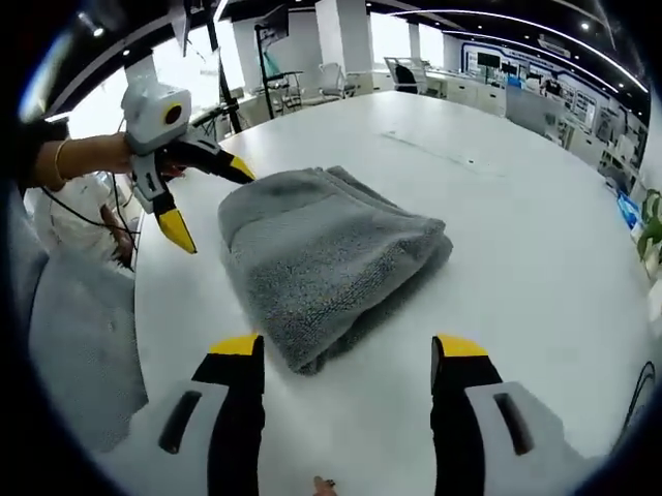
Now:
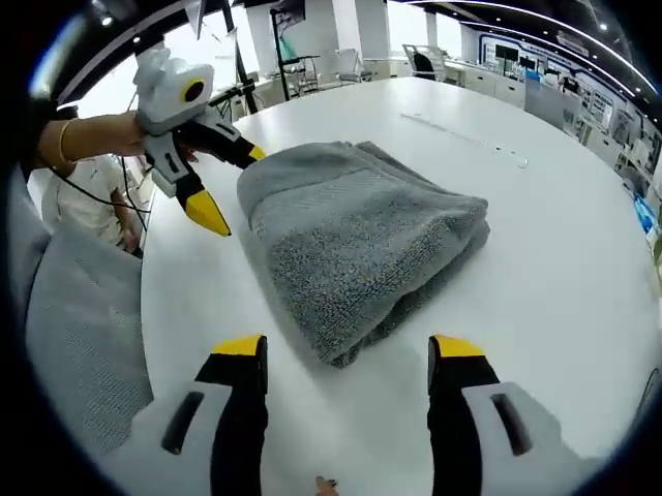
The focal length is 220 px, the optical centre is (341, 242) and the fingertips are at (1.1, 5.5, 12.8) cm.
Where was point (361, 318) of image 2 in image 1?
[321, 332]
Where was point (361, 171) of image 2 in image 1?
[329, 196]
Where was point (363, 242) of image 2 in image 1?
[325, 266]
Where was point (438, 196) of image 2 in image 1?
[398, 219]
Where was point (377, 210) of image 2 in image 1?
[339, 235]
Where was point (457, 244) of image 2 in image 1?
[414, 264]
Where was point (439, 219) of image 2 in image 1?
[394, 242]
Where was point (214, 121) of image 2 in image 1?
[197, 138]
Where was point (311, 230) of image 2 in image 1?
[281, 257]
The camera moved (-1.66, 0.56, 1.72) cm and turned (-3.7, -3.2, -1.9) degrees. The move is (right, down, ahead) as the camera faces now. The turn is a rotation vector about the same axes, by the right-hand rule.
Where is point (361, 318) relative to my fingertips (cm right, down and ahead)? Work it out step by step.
In image 1: (321, 332)
Lens distortion: too large to triangulate
Estimated depth ≈ 11.3 cm
Right of the camera ≈ 1.1 cm
Down from the camera ≈ 4.1 cm
Offset = (right, down, depth) - fingertips = (1.1, 4.1, 11.3) - (1.1, 5.5, 12.8) = (0.0, -1.4, -1.5) cm
Is that point where the fingertips would close? maybe
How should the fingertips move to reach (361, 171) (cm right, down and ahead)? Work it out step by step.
In image 1: (329, 196)
Lens distortion: small
Without the rotation = (329, 196) rotated by (3.7, 3.2, 1.9) degrees = (343, 181)
Disparity in x = 343 - 361 = -18 px
Pixels from centre = 343 - 341 = 2 px
Depth = (focal length * move right - pixels from centre * move ahead) / disparity = (220 * (-1.66) - 2 * 1.72) / (-18) = (-365.2 - 3.44) / (-18) = -368.64 / (-18) = 20.5 cm
Right of the camera ≈ 2.0 cm
Down from the camera ≈ -6.9 cm
Offset = (right, down, depth) - fingertips = (2.0, -6.9, 20.5) - (1.1, 5.5, 12.8) = (0.9, -12.4, 7.7) cm
Is that point where the fingertips would close? no
